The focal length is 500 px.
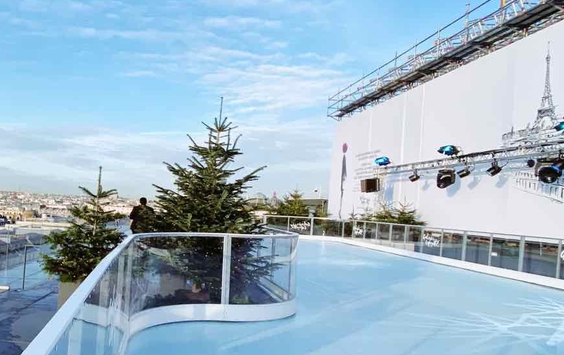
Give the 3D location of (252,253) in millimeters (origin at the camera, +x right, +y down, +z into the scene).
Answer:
(-369, 902, 5992)

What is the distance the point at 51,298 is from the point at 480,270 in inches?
409

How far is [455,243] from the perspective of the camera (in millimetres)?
13541

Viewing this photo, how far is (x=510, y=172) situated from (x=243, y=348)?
47.7ft

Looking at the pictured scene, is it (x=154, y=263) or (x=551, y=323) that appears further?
(x=551, y=323)

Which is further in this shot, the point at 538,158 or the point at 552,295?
the point at 538,158

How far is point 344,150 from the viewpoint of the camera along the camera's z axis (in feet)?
102

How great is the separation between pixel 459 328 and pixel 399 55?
21.7 meters

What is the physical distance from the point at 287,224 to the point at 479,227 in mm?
7235

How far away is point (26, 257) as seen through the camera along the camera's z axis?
13.7 meters

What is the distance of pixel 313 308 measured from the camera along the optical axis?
6.75 metres

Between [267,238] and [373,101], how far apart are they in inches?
972

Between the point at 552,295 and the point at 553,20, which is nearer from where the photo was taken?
the point at 552,295

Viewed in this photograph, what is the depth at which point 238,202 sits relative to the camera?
832cm

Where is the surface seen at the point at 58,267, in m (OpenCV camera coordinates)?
(-4.82, 1.93, 10.33)

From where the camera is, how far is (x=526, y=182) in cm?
1620

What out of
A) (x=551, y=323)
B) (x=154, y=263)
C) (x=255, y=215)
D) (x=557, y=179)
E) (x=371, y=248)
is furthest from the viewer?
(x=371, y=248)

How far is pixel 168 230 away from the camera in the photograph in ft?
26.5

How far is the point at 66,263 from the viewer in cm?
1028

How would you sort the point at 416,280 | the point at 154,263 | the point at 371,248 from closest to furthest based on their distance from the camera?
the point at 154,263 → the point at 416,280 → the point at 371,248

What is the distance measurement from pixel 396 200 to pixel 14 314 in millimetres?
17844

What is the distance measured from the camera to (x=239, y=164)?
28.7ft

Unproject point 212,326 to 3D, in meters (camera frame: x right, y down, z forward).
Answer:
(-0.78, 1.64, 5.47)
